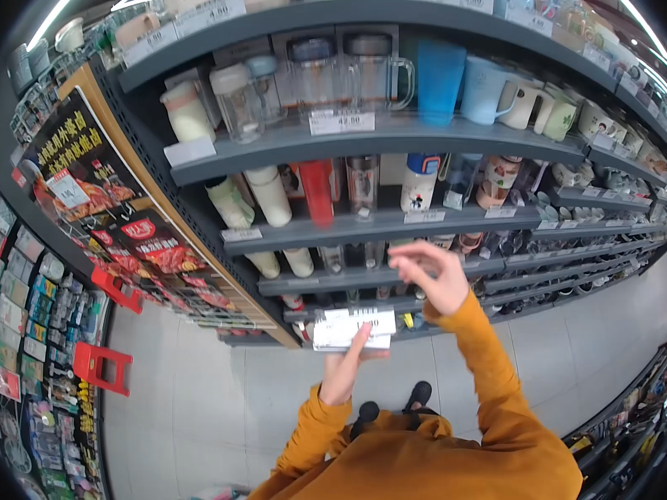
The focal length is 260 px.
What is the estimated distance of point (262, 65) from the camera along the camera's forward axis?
32.8 centimetres

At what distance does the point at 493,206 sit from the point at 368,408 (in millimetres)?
1269

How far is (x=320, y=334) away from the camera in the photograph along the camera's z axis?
0.33 meters

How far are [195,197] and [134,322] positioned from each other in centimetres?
210.5

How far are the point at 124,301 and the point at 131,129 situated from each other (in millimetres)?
2125

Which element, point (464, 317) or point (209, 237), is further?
point (209, 237)

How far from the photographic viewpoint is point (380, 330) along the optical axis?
1.118ft

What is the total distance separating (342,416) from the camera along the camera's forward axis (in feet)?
1.05

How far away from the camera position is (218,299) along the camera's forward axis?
0.68 metres

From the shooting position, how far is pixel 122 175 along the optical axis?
305mm

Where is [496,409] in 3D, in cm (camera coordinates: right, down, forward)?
(23.9, 23.3, 26.4)

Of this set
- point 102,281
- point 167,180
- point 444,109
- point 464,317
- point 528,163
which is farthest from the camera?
point 102,281

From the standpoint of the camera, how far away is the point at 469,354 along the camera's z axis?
0.33 m

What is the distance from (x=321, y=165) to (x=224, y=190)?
213mm

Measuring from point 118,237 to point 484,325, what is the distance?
710 millimetres

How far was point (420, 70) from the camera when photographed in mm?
314

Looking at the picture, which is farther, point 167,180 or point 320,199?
point 320,199

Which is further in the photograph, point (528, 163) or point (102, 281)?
point (102, 281)

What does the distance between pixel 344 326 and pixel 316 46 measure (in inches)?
15.78

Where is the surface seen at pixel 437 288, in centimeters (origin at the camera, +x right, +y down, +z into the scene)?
(12.9, 4.7, 29.7)

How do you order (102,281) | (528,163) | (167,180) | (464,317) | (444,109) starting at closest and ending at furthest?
(464,317), (444,109), (167,180), (528,163), (102,281)

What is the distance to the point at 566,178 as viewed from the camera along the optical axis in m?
0.46

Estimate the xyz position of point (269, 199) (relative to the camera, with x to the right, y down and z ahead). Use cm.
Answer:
(-14.2, -11.1, 54.9)
